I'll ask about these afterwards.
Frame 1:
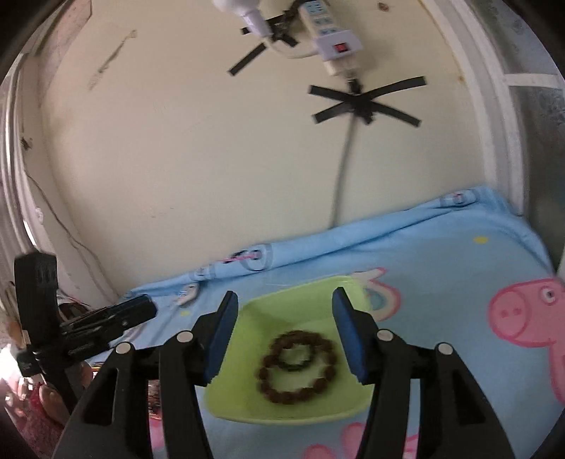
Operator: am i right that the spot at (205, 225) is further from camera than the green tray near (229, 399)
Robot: yes
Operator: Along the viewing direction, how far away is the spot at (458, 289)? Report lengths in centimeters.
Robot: about 19.8 cm
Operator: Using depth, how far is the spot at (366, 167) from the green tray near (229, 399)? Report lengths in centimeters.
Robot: about 40.7 cm
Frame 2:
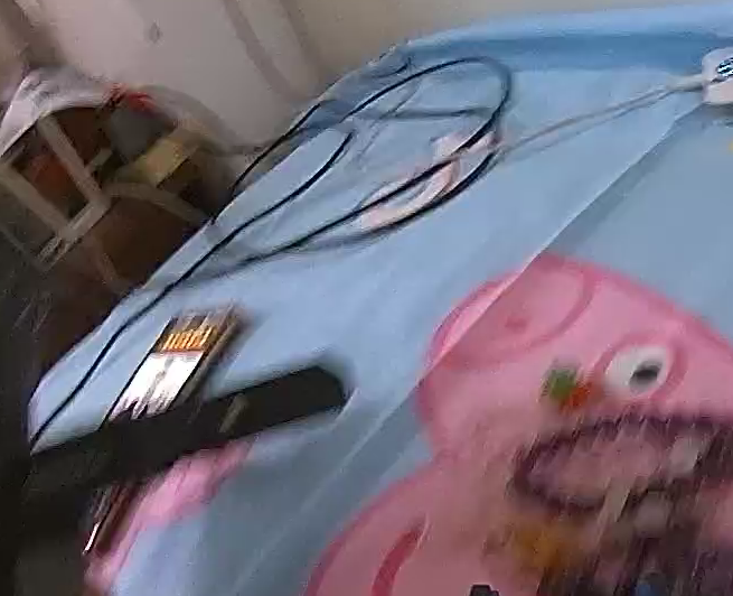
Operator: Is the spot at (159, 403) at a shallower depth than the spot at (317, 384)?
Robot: no
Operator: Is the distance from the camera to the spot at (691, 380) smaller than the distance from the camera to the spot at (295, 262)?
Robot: yes
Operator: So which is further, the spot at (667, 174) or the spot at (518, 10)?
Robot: the spot at (518, 10)
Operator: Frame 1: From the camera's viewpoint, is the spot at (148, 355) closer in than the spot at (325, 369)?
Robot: yes
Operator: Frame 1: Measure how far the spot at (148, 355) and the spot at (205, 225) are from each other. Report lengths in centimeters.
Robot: about 44.2 cm
